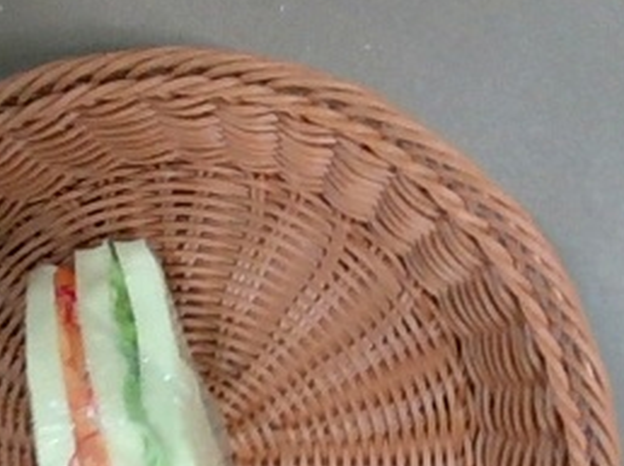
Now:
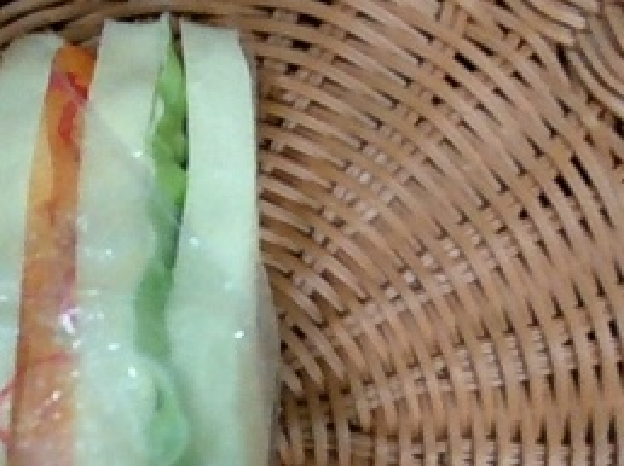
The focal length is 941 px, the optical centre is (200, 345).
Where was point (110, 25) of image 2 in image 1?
[77, 253]
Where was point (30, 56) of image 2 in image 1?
[41, 281]
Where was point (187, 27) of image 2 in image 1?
[117, 245]
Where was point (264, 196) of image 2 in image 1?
[187, 315]
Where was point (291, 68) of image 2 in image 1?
[181, 243]
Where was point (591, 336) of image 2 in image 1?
[388, 340]
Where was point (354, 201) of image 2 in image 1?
[236, 304]
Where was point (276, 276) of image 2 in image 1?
[207, 356]
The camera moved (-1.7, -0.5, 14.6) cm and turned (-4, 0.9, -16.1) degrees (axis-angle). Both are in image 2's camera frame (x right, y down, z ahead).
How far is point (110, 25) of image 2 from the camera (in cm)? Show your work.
Same point in image 1: (77, 253)
Lens distortion: small
Corrected for the turn = (77, 253) rotated by (4, -0.9, 16.1) degrees = (101, 154)
Shift in y = 154 − 25 = 129 px
Pixels from centre = 154 − 345 = -191 px
Depth = (focal length × move down − pixels from centre × move ahead) / shift = (941 × (-0.5) − (-191) × 14.6) / 129 = (-470.5 − (-2788.6)) / 129 = 2318.1 / 129 = 18.0 cm
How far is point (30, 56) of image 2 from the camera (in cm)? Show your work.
Same point in image 1: (41, 281)
Lens distortion: small
Corrected for the turn = (41, 281) rotated by (4, -0.9, 16.1) degrees = (58, 171)
Shift in y = 171 − 56 = 115 px
Pixels from centre = 171 − 345 = -174 px
Depth = (focal length × move down − pixels from centre × move ahead) / shift = (941 × (-0.5) − (-174) × 14.6) / 115 = (-470.5 − (-2540.4)) / 115 = 2069.9 / 115 = 18.0 cm
